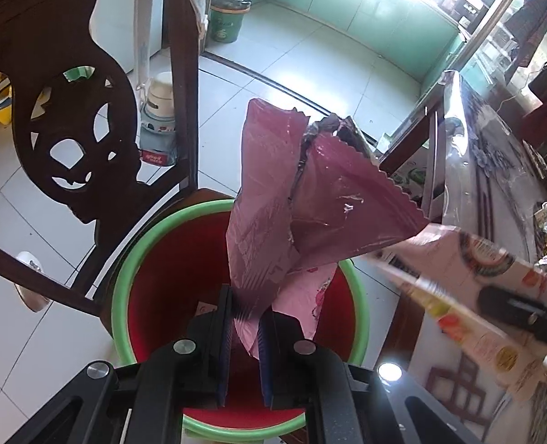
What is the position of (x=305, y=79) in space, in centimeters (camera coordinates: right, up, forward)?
(21.5, 88.6, 156.8)

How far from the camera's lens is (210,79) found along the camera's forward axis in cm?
134.3

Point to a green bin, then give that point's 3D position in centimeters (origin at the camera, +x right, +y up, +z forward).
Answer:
(228, 19), at (-24.6, 126.9, 139.2)

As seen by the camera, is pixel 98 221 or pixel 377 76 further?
pixel 377 76

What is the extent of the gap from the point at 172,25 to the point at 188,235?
276mm

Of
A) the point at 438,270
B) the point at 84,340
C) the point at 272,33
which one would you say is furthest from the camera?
the point at 272,33

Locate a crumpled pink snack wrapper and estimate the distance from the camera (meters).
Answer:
(288,209), 0.077 meters

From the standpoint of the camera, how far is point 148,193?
0.438 m

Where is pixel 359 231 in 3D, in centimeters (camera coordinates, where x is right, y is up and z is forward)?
(2.3, -0.2, 7.2)

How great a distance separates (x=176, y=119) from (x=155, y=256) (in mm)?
267

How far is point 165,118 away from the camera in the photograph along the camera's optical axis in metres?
0.427

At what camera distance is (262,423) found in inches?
8.47

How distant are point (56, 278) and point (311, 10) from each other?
9.329ft

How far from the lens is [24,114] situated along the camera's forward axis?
6.49 inches

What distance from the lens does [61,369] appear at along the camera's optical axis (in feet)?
2.018

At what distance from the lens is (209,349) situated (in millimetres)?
75

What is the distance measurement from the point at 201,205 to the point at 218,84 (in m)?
1.296

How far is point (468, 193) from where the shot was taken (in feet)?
1.034

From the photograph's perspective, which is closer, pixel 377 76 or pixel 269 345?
pixel 269 345
